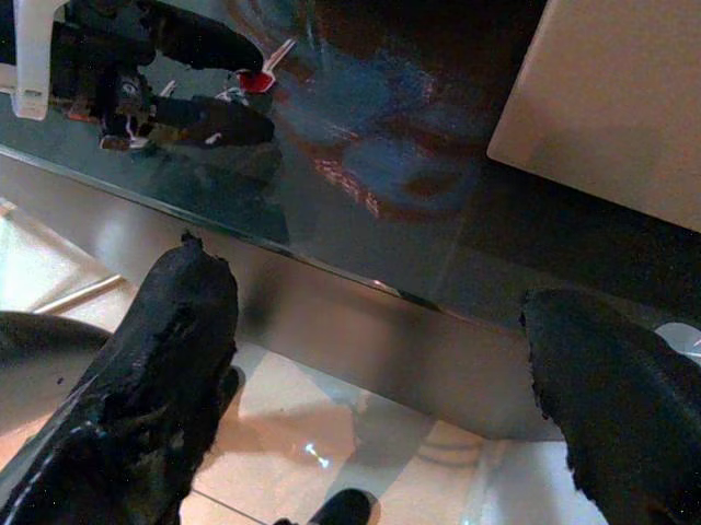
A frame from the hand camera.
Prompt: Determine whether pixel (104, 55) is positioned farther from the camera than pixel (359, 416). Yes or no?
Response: no

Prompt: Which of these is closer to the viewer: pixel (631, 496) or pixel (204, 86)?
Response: pixel (631, 496)

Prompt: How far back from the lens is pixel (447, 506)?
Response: ~63.8 centimetres

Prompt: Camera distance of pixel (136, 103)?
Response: ~19.2 centimetres

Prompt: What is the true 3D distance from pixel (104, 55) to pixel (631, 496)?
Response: ~22.3 centimetres

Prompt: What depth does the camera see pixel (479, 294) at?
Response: ~20.4 centimetres

